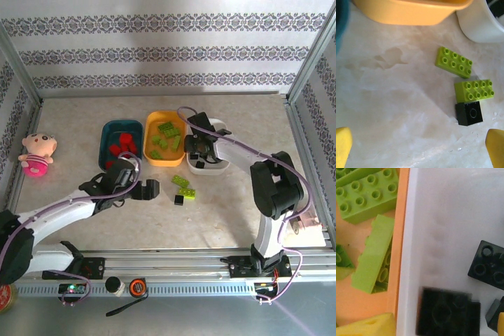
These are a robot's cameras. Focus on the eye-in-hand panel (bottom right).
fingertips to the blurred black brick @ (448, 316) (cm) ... 4.9
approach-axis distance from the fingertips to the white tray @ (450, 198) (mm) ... 109
